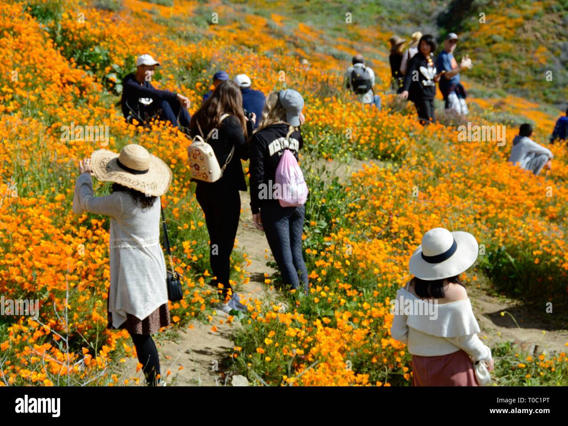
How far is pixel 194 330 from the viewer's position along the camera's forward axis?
4.64 m

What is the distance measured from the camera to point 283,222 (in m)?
4.63

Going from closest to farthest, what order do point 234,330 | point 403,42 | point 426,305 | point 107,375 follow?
point 426,305, point 107,375, point 234,330, point 403,42

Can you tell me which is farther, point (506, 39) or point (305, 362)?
point (506, 39)

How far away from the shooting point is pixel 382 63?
27.9 metres

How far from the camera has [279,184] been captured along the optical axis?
14.8 feet

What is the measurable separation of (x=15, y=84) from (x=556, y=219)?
784 centimetres

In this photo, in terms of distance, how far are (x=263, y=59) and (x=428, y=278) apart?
32.4 ft

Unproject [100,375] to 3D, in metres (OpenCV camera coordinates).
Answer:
(-1.10, 0.98, 3.38)

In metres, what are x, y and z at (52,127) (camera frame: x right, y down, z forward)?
(-2.77, -1.03, 6.72)

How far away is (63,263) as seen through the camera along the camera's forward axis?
4171 millimetres

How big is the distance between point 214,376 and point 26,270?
1572mm

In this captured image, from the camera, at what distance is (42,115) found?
6898 millimetres

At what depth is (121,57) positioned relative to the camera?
9.58 metres

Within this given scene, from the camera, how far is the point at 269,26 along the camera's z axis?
2453 cm

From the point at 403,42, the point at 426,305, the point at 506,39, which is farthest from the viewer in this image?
the point at 506,39

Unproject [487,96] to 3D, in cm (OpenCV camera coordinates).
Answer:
(959, -549, 2654)

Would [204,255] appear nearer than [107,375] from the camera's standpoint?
No

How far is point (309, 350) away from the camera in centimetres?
424

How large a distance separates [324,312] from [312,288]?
1.16ft

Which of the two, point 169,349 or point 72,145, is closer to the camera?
point 169,349

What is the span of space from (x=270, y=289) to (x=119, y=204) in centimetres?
222

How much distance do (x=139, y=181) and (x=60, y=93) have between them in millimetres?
5095
